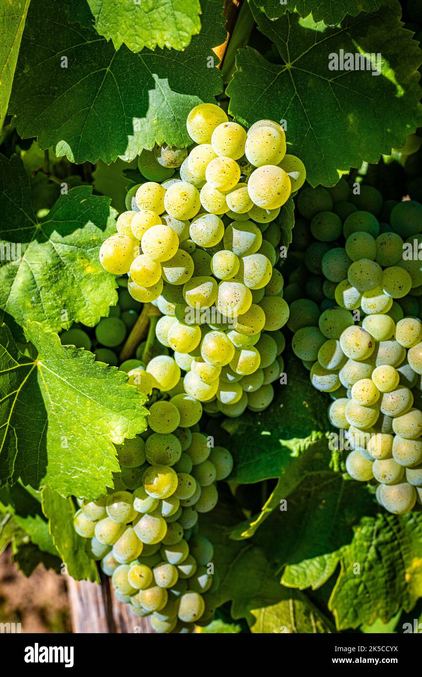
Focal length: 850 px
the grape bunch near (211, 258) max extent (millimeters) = 110
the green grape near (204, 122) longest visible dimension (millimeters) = 15
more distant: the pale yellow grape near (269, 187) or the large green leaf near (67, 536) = large green leaf
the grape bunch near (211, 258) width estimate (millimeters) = 63
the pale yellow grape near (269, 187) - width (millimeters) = 15
